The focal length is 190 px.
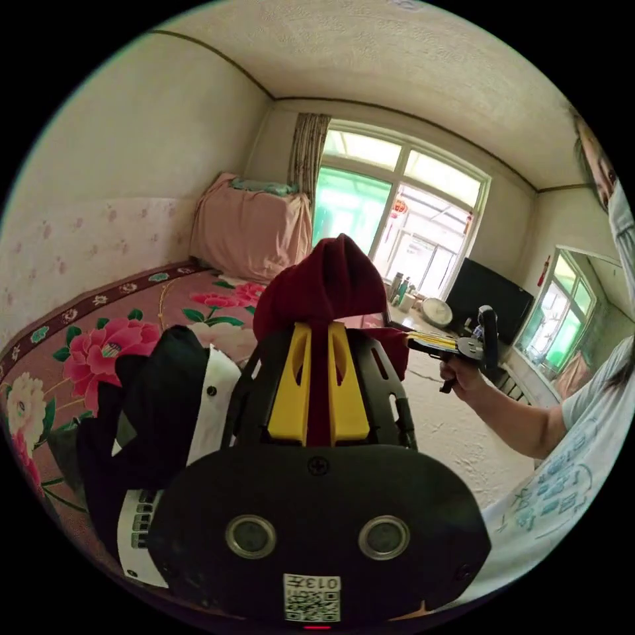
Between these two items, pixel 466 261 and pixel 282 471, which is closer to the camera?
pixel 282 471

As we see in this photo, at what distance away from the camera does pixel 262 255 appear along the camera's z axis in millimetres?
1586

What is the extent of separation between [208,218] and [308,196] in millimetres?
1053

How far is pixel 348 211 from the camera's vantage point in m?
1.841

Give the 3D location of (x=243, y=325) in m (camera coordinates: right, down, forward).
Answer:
(-0.456, 0.016, 1.055)

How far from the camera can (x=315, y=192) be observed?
1701 millimetres

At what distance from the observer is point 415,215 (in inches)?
71.50

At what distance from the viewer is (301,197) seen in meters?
1.600

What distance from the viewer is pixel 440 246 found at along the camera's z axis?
1.849 meters

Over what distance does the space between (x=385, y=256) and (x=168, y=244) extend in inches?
92.68

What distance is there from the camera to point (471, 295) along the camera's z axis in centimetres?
152.7

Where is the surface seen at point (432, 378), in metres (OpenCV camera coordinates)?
(0.621, 0.307, 0.892)

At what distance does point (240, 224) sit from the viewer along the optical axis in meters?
1.489

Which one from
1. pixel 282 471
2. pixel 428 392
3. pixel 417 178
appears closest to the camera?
pixel 282 471

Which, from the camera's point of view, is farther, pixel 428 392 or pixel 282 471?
pixel 428 392

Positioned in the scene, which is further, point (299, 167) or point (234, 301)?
point (299, 167)

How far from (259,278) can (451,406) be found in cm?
172.4

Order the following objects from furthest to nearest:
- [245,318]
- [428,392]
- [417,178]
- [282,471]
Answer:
[417,178]
[245,318]
[428,392]
[282,471]

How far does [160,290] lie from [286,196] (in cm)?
136.0

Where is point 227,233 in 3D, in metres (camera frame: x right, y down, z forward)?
(-0.877, -0.836, 1.511)

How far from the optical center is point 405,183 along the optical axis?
1551 millimetres

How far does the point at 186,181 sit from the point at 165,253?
2.291ft

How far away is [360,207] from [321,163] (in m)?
0.685
